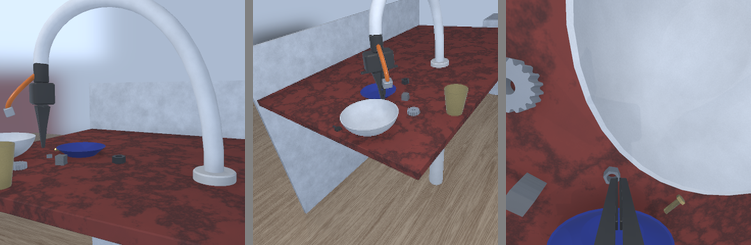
The distance between the camera and the nut near (611,171) comes out to 13.7 cm.
The Euclidean distance from the bolt near (674,204) to the plate near (589,226) measures 10.8 cm.
The camera is separated from the bowl near (688,88) by 12.1 cm.
From the viewpoint, the bolt near (674,204) is farther than the spot at pixel (572,161) by approximately 2.1 cm.
Depth-wise, of the spot at pixel (593,129) and the plate near (589,226), the nearer is the spot at pixel (593,129).
